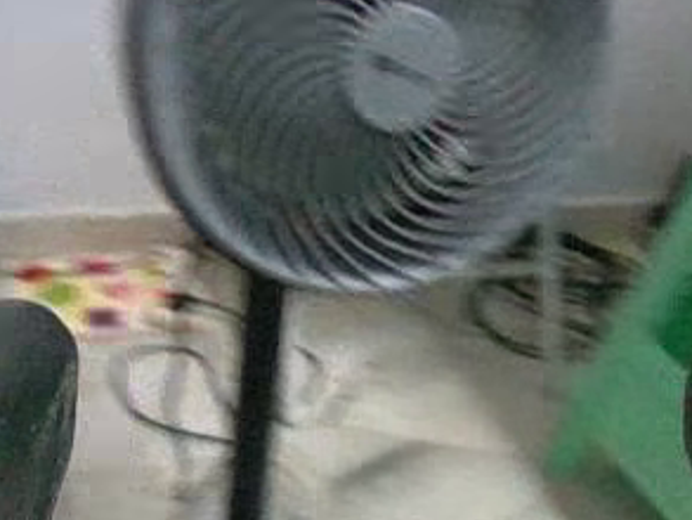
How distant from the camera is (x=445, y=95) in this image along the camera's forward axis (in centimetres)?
50.8

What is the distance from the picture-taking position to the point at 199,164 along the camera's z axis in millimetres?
482

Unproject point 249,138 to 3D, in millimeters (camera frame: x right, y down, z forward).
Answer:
(-49, -61, 487)

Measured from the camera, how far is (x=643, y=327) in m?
1.101

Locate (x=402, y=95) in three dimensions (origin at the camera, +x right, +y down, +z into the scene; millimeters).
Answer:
(28, -83, 495)

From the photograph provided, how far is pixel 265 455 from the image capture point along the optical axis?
75.0cm

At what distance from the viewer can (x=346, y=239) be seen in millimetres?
527

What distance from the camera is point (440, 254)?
0.547 meters

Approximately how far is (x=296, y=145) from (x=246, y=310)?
0.713 ft

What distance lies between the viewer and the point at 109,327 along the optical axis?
1319 millimetres

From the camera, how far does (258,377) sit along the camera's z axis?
710mm

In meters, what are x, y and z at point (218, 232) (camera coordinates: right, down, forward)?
(-0.066, -0.013, 0.497)

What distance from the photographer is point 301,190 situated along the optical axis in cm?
50.8
